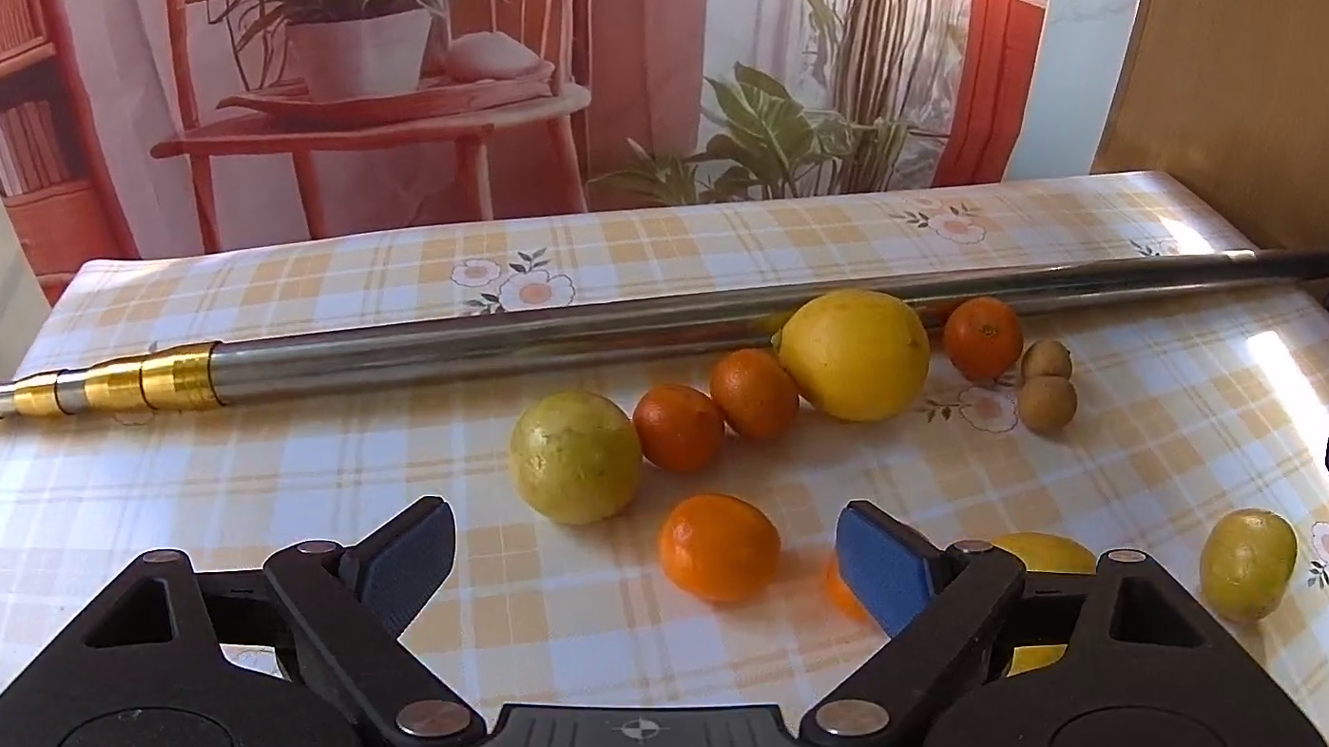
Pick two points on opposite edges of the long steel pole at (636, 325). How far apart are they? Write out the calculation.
Actual span ≈ 2.5 cm
Endpoints: (634, 299), (640, 357)
Span in the image = √((640 − 634)² + (357 − 299)²) = 58 px
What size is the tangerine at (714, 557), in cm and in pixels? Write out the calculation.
Actual span ≈ 3.5 cm
Endpoints: (695, 596), (743, 501)
Span in the image = √((743 − 695)² + (596 − 501)²) = 106 px
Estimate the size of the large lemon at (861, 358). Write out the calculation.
Actual span ≈ 5.7 cm
Endpoints: (821, 296), (896, 412)
Span in the image = √((896 − 821)² + (412 − 296)²) = 138 px
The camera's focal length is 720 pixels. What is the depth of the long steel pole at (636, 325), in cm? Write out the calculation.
Depth = focal length × actual span / span in the image = 720 × 2.5 / 58 = 31.0 cm
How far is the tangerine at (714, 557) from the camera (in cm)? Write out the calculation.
Depth = focal length × actual span / span in the image = 720 × 3.5 / 106 = 23.8 cm
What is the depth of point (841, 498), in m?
0.27
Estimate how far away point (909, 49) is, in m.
0.66
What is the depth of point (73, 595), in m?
0.21
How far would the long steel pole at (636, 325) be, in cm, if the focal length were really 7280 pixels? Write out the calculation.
Depth = focal length × actual span / span in the image = 7280 × 2.5 / 58 = 313.8 cm
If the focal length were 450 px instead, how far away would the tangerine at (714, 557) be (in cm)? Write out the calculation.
Depth = focal length × actual span / span in the image = 450 × 3.5 / 106 = 14.9 cm
